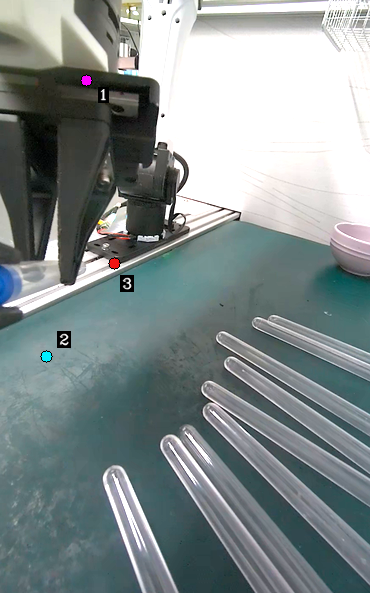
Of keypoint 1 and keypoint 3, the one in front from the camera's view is keypoint 1.
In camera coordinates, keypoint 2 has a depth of 25.9 cm.
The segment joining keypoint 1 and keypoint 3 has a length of 29.4 cm.
